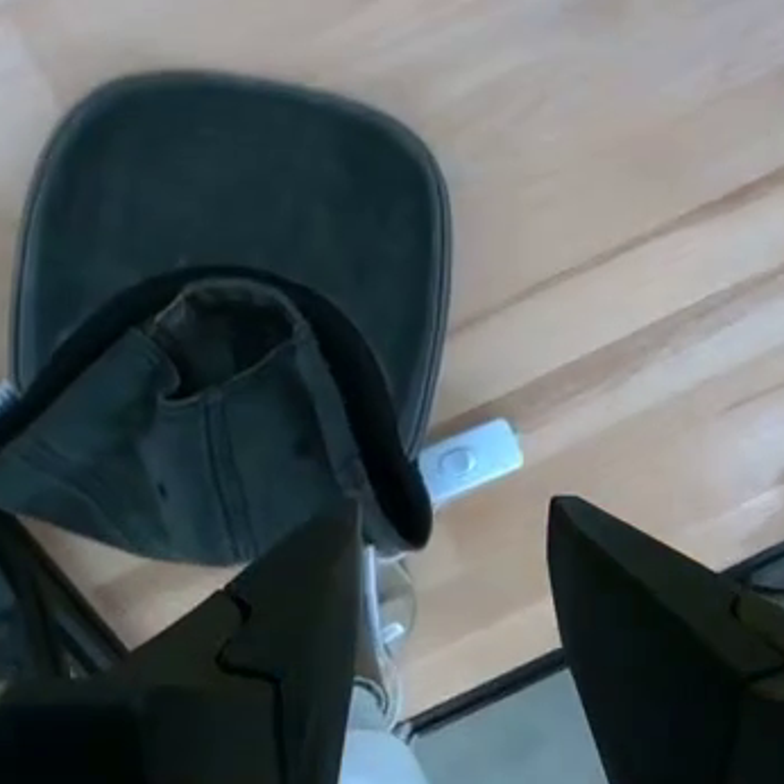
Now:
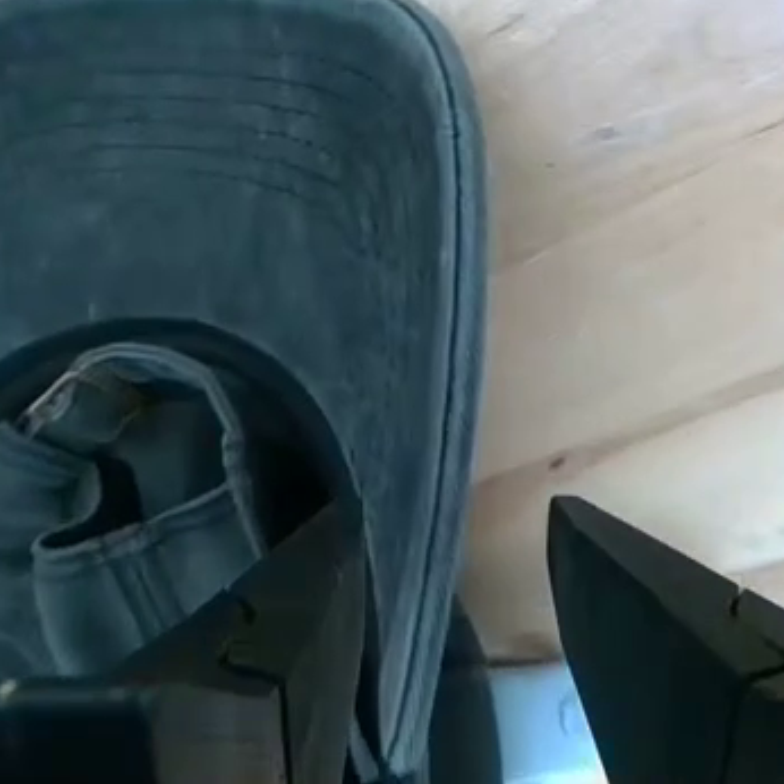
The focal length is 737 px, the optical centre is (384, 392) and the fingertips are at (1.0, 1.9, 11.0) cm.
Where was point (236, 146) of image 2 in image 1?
[285, 172]
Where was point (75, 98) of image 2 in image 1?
[183, 140]
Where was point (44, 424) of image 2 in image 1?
[157, 329]
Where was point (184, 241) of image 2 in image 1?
[246, 221]
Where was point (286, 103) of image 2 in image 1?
[319, 153]
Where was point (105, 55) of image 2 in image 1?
[203, 117]
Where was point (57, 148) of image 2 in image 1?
[169, 167]
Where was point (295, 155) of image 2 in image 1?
[323, 179]
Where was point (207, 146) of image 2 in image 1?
[265, 171]
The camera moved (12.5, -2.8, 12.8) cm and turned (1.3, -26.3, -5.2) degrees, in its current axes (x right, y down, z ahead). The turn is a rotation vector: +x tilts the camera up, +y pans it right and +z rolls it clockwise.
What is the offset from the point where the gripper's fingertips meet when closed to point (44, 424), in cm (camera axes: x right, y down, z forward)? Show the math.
Same point in image 1: (157, 329)
Lens distortion: small
With the camera's turn undone = (157, 329) rotated by (-1.3, 26.3, 5.2) degrees = (508, 343)
Parallax in x = 508 - 44 = 464 px
Pixels from centre = 508 - 384 = 124 px
Depth = (focal length × move right - pixels from centre × move ahead) / parallax = (737 × 12.5 - 124 × 12.8) / 464 = (9212.5 - 1587.2) / 464 = 7625.3 / 464 = 16.4 cm
Right of the camera = (x - centre x) × depth / focal length = (44 - 384) × 16.4 / 737 = -7.6 cm
Down from the camera = (y - centre y) × depth / focal length = (424 - 392) × 16.4 / 737 = 0.7 cm
Offset = (right, down, depth) - fingertips = (-7.6, 0.7, 16.4) - (1.0, 1.9, 11.0) = (-8.6, -1.2, 5.4) cm
Would closing now pinch that exact spot? no
